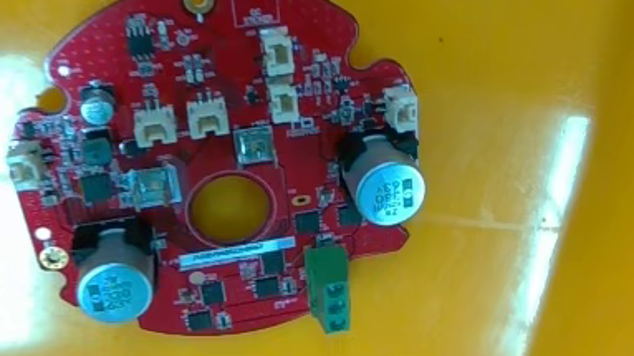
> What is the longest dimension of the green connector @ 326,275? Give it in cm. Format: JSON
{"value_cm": 2}
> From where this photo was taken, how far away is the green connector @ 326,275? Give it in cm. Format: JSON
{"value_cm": 16}
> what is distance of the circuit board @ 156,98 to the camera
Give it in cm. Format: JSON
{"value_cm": 14}
